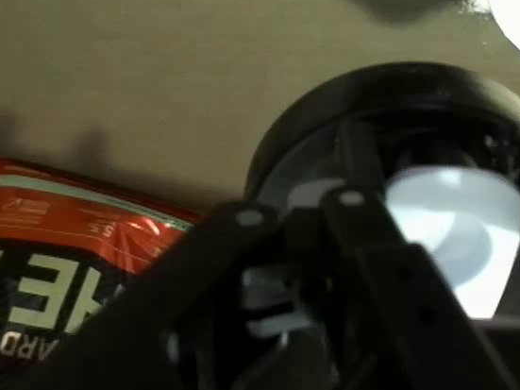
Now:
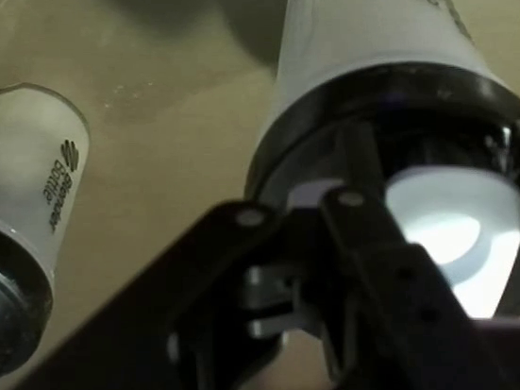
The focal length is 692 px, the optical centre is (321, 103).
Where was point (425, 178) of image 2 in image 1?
moved
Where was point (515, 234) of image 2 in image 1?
moved
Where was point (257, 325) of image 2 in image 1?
on the gripper
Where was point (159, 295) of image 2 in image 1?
on the gripper
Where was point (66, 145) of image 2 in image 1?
out of view
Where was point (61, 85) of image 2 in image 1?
out of view
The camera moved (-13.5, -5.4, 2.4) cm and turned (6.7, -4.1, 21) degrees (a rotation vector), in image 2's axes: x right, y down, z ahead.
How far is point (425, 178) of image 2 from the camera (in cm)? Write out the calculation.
Same point in image 1: it moved, so can't triangulate
Depth by eye ≈ 15.3 cm
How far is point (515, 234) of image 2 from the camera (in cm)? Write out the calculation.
Same point in image 1: it moved, so can't triangulate
Depth by eye ≈ 15.8 cm
